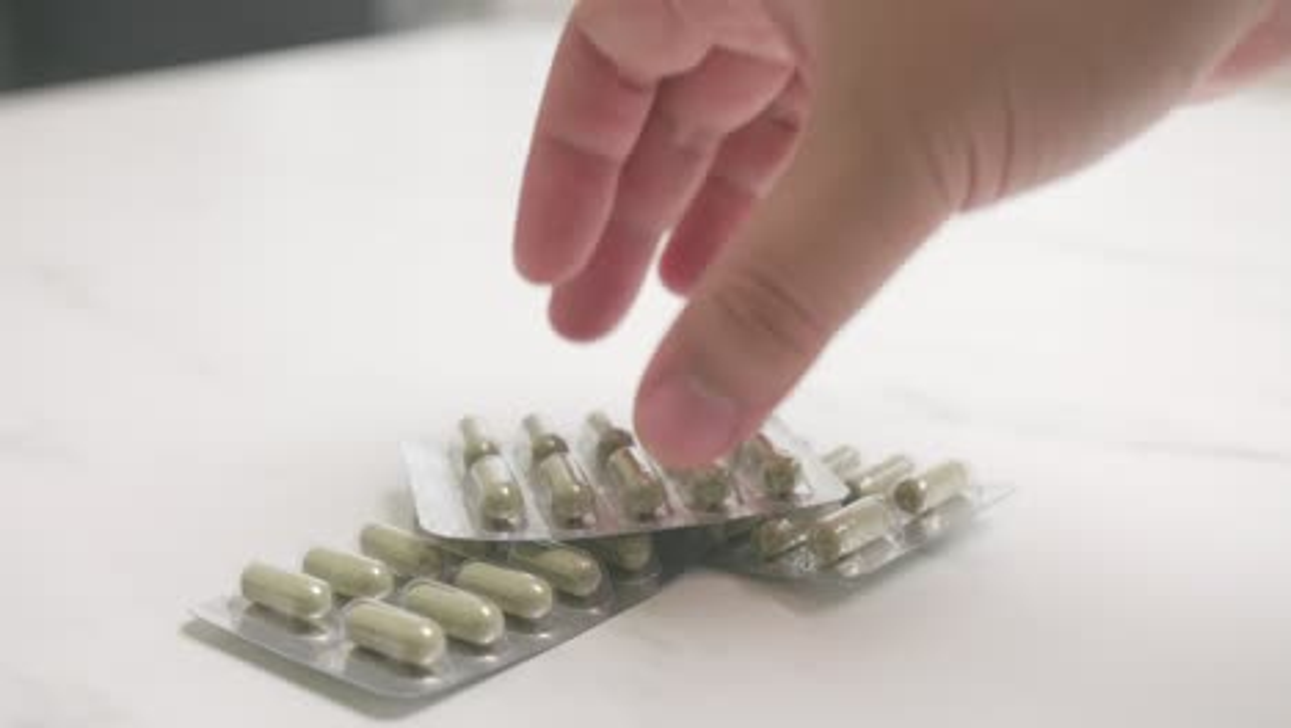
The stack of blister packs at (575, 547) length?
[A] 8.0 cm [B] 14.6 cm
B
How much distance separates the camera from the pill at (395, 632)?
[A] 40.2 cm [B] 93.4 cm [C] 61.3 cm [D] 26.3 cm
A
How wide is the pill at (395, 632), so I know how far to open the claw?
0.8 cm
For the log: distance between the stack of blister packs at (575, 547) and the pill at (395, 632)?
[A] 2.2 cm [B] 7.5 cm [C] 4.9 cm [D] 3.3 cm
C
